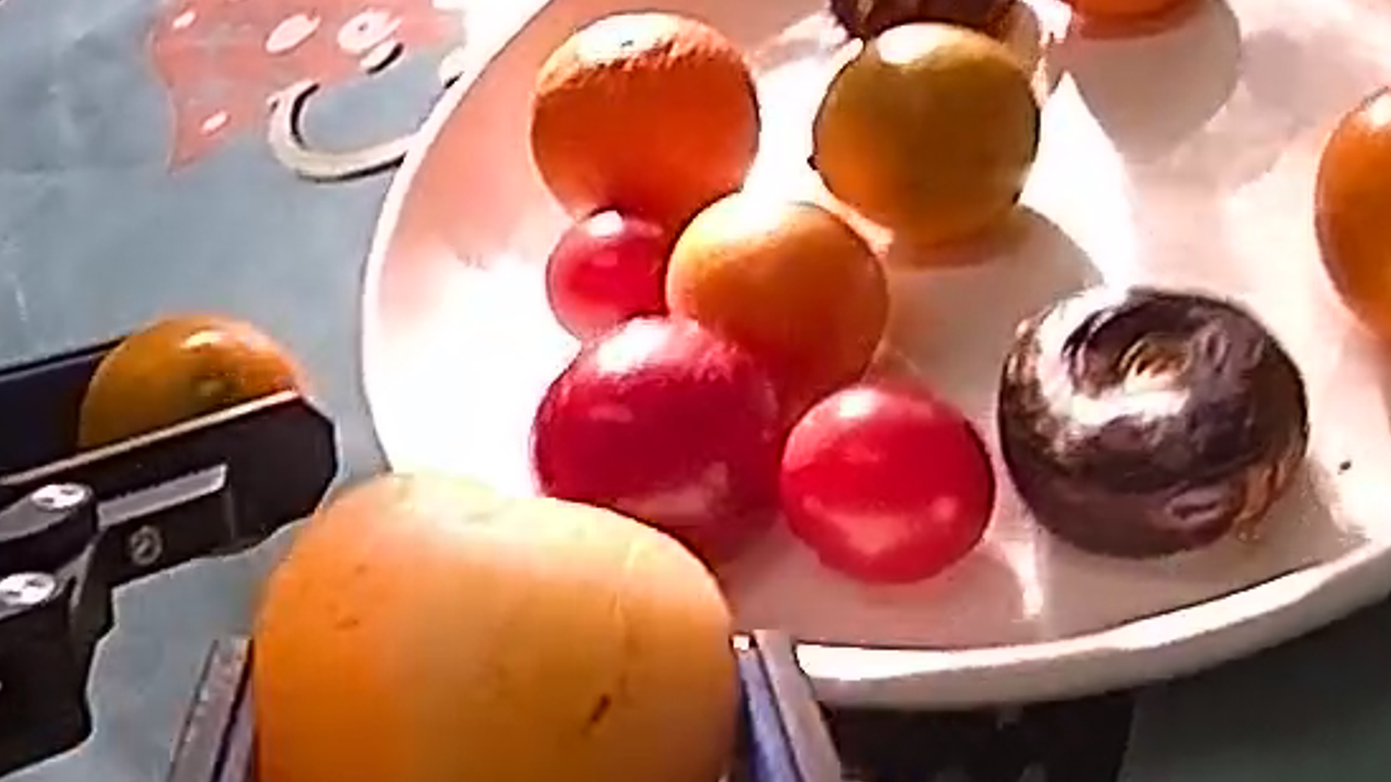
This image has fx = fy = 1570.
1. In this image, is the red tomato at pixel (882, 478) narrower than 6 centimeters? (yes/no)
Yes
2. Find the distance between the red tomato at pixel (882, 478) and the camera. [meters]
Approx. 0.213 meters
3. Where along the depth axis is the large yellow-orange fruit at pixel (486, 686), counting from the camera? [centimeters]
Approx. 10.3 centimeters
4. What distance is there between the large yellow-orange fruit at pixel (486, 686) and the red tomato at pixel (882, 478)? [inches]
Approx. 4.8 inches
